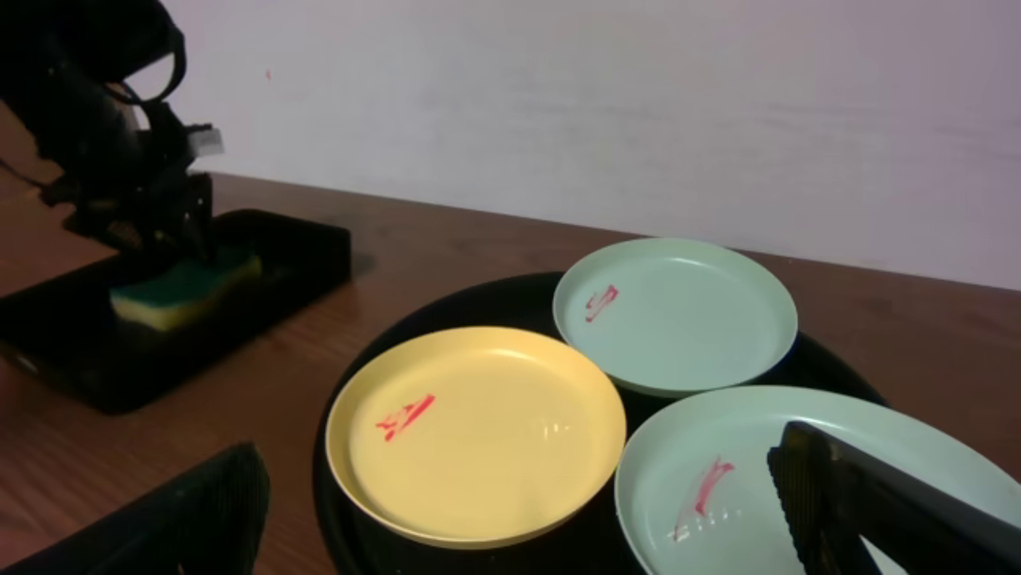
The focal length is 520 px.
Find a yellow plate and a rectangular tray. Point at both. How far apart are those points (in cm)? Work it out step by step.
Yellow plate: pixel (476, 432), depth ≈ 33.6 cm
Rectangular tray: pixel (98, 376), depth ≈ 35.0 cm
Difference in the image plane ≈ 26.1 cm
Depth difference = 35.0 - 33.6 = 1.4 cm
Straight-line distance = √(difference in the image plane² + depth difference²) = √(26.1² + 1.4²) = 26.1 cm
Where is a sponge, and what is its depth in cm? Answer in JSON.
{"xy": [165, 302], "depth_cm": 44.9}
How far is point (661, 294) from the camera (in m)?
0.44
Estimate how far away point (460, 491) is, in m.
0.30
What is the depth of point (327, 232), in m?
0.52
